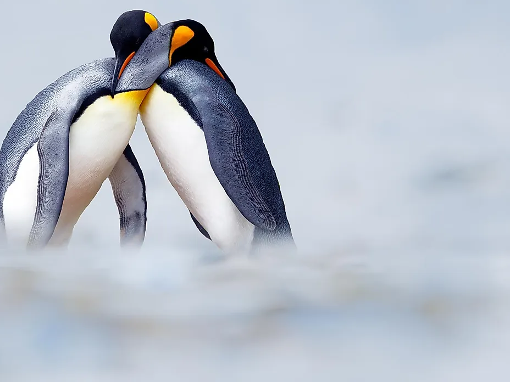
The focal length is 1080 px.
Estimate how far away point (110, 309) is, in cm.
186.7
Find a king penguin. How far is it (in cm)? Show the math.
Position in the image: (74, 149)
Edge pixels: (28, 244), (144, 12)
Size in pixels = sqrt((144 - 28)^2 + (244 - 12)^2) = 259 px
True size: about 67.0 cm
Depth = focal length * true size / size in pixels = 1080 * 67.0 / 259 = 279.4 cm
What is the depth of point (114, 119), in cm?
278.7
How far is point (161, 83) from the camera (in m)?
2.790
